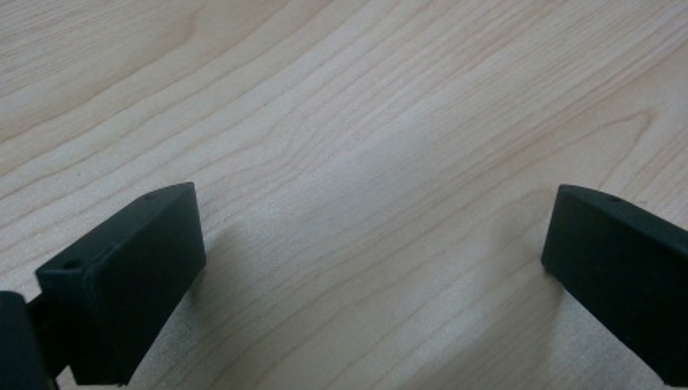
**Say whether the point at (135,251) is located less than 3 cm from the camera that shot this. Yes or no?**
no

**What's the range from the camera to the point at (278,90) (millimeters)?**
That's 140 mm.

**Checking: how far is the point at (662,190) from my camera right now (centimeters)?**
Approximately 12.4 cm.

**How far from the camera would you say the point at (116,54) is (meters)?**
The depth is 0.146 m.

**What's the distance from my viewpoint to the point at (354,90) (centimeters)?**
Approximately 14.1 cm.

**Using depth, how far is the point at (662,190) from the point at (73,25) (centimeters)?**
Looks like 24.4 cm.

